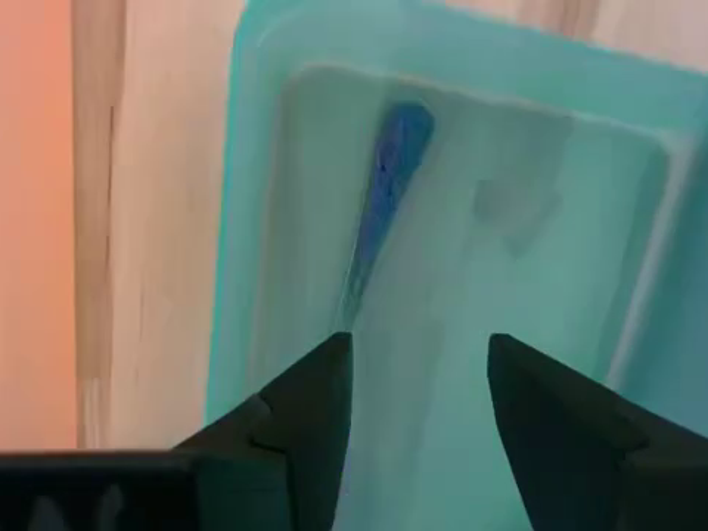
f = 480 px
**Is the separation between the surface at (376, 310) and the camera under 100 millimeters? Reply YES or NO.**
NO.

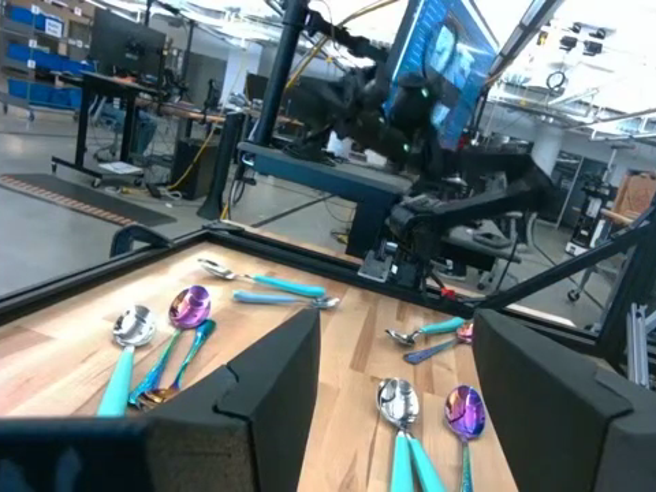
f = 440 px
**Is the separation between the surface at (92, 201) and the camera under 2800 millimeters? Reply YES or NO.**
NO.

